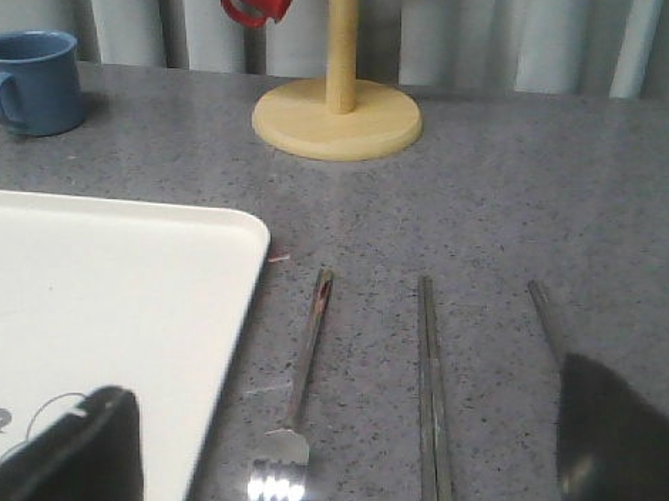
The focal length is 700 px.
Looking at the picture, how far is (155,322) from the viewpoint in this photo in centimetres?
39.4

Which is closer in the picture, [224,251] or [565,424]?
[565,424]

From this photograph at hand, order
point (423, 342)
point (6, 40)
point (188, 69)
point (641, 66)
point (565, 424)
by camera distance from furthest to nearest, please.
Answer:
point (188, 69)
point (641, 66)
point (6, 40)
point (423, 342)
point (565, 424)

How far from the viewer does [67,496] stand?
9.0cm

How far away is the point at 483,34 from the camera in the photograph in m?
0.672

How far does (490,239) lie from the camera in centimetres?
47.0

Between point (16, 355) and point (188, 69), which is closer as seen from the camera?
point (16, 355)

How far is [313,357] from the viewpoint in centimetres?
37.6

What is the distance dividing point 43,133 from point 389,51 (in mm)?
333

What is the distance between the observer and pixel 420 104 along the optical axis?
65.0cm

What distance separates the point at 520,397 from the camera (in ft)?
1.171

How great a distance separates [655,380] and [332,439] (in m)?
0.173

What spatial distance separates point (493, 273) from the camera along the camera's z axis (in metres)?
0.439

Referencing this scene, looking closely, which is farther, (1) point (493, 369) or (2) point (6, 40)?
(2) point (6, 40)

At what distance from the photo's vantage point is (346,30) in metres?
0.571

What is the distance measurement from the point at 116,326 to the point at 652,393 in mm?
287

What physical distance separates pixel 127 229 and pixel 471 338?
235 millimetres

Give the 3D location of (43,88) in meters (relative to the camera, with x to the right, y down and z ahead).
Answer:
(-0.230, -0.128, 0.557)

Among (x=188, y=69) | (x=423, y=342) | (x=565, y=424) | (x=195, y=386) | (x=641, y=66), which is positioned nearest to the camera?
(x=565, y=424)

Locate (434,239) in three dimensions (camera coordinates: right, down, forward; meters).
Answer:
(0.067, -0.007, 0.469)

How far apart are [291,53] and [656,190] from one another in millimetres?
367

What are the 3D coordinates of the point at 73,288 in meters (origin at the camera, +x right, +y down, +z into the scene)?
(-0.154, 0.022, 0.416)

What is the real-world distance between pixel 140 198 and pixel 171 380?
0.185 metres
